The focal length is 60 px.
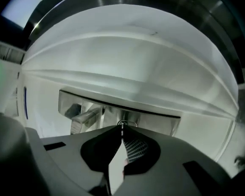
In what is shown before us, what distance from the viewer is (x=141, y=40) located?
0.071m

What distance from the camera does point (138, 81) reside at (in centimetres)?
9.3

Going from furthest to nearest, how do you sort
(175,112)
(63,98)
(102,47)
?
(63,98)
(175,112)
(102,47)

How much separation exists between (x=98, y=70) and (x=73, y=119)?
0.086 m

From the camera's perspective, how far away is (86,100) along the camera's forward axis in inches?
4.97

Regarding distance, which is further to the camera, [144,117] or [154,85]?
[144,117]

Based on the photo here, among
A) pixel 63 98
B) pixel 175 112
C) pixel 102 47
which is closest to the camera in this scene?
pixel 102 47

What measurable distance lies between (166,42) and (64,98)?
25.0 centimetres

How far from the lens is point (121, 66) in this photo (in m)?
0.089

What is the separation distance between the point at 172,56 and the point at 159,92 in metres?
0.062

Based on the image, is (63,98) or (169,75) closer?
(169,75)

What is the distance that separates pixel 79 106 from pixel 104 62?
113mm

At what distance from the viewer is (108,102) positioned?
130 mm

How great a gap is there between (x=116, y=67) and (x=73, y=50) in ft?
0.315

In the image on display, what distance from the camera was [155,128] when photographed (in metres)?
0.123

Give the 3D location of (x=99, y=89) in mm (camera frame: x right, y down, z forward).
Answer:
(-37, -15, 103)

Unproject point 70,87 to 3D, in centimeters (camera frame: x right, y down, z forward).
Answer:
(-13.1, -2.4, 13.4)

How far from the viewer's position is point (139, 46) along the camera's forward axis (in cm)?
7.5

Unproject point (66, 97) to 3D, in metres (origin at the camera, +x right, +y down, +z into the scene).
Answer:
(-0.148, 0.000, 0.136)

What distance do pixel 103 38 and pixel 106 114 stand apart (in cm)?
13.6

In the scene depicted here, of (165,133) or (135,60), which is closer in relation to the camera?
(135,60)

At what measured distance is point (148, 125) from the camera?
12.3cm

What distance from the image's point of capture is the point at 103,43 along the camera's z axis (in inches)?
3.09
